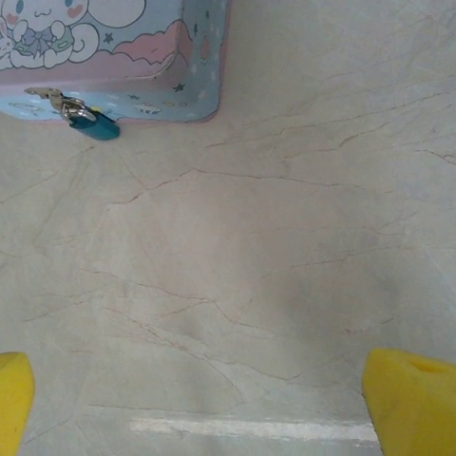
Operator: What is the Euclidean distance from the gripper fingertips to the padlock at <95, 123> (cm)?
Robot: About 19.5 centimeters from the padlock at <95, 123>.
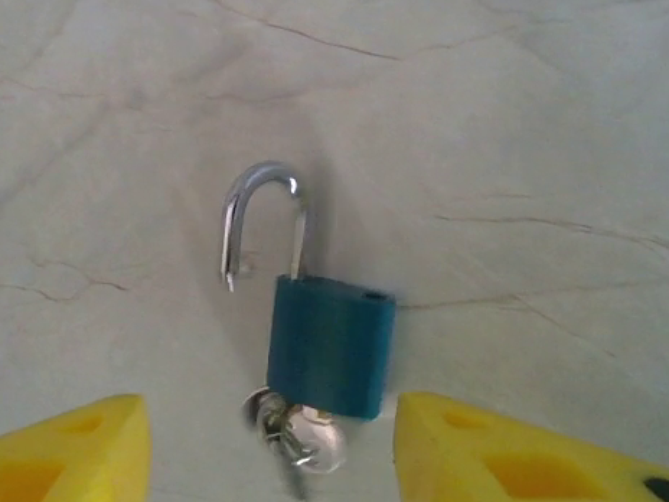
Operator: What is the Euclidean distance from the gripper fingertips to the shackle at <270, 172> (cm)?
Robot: About 5.4 centimeters from the shackle at <270, 172>.
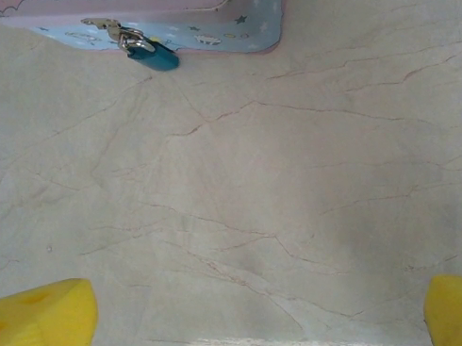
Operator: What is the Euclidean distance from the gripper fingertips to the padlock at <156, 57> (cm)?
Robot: About 19.0 centimeters from the padlock at <156, 57>.
